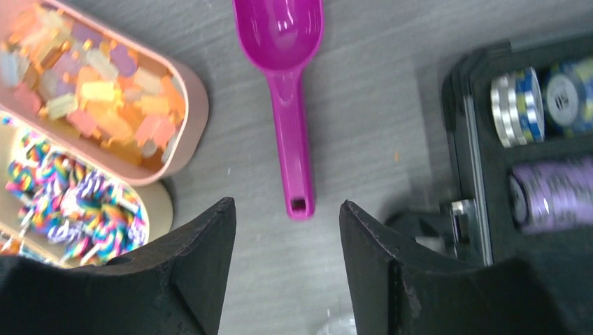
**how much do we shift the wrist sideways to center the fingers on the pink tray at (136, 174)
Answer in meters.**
Just about 0.122 meters to the left.

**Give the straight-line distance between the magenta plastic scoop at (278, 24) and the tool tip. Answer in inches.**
5.3 inches.

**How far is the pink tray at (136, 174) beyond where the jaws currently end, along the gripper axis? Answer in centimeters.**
That'd be 7.2 centimeters.

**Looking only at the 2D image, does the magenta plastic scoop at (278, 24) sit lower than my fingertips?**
No.

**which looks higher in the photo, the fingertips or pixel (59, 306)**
In the photo, the fingertips appear higher than pixel (59, 306).

